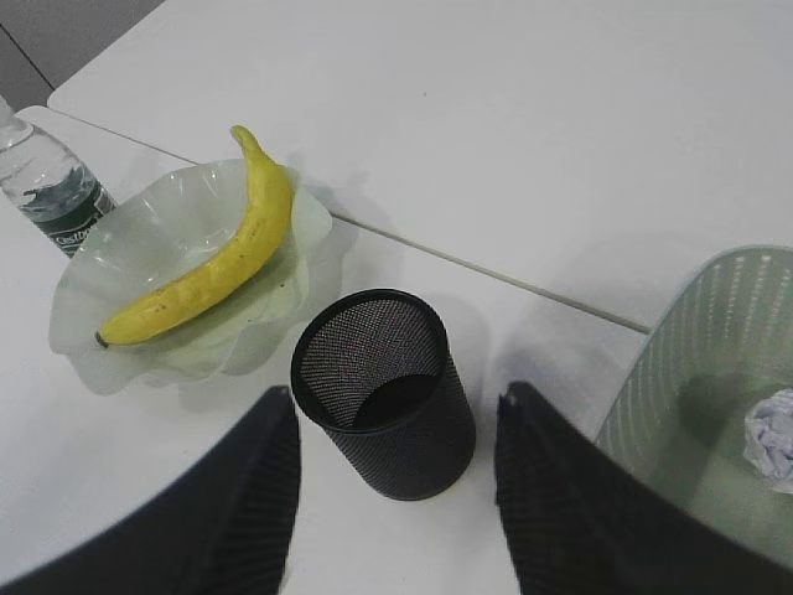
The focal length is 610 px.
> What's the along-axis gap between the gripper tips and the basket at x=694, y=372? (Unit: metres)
Approx. 0.193 metres.
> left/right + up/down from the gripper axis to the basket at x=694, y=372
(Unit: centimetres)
Move the gripper 17.6 centimetres right and 12.4 centimetres down.
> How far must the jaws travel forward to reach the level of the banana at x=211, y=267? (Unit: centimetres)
Roughly 33.5 centimetres.
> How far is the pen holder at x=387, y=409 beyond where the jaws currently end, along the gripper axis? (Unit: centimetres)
About 22.4 centimetres.
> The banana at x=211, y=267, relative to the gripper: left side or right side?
Confirmed: left.
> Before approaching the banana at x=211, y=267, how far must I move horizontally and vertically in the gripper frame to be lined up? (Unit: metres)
The in-plane displacement from the gripper axis to the banana at x=211, y=267 amounts to 0.135 metres left and 0.116 metres down.
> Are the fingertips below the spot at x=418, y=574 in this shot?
No.
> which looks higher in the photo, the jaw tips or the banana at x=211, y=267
In the photo, the banana at x=211, y=267 appears higher than the jaw tips.
